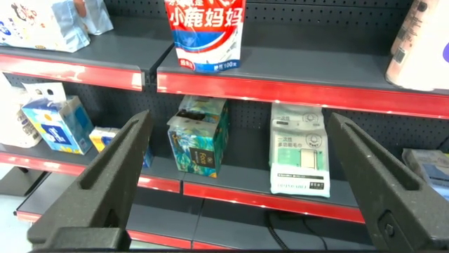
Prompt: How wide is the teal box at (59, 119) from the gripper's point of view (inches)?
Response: 6.7 inches

